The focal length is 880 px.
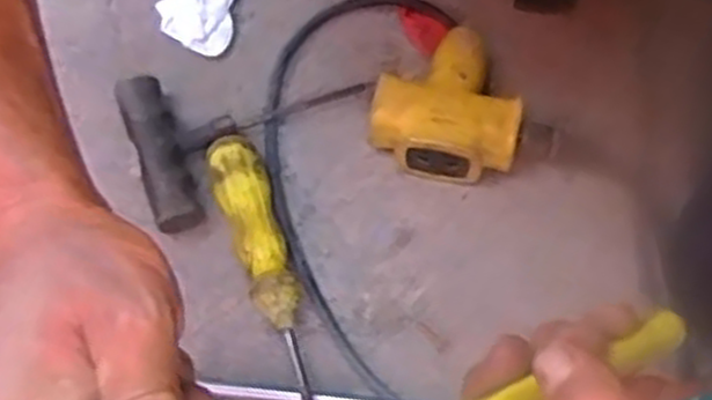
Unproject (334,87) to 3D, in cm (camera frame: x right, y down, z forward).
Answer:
(-1.2, -6.7, 54.4)

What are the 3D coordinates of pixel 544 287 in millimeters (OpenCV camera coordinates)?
(106, 49, 483)

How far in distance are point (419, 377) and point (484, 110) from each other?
15.2 centimetres

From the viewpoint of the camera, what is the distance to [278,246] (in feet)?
1.563

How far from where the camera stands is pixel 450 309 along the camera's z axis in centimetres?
48.4

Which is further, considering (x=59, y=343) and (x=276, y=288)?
(x=276, y=288)

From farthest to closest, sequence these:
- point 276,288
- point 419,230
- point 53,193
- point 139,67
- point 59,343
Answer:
1. point 139,67
2. point 419,230
3. point 276,288
4. point 53,193
5. point 59,343

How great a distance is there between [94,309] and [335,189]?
25.7cm

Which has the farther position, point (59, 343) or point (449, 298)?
point (449, 298)

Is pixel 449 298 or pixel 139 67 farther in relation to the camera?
pixel 139 67

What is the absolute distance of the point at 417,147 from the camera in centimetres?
49.4

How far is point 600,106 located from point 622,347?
0.240 meters

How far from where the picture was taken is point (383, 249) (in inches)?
19.75

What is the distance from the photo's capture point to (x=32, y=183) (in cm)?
30.6

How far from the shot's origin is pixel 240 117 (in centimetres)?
52.8

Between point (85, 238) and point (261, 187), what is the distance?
0.201 meters

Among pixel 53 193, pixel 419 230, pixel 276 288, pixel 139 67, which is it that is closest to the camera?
pixel 53 193

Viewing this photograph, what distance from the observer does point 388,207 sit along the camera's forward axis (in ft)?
1.683

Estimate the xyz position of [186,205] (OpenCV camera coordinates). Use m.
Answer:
(-0.092, 0.004, 0.501)

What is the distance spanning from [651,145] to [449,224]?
13.6 cm

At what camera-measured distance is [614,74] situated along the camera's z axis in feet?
1.755

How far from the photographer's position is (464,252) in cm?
49.8

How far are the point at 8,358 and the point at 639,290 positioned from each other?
0.335 metres
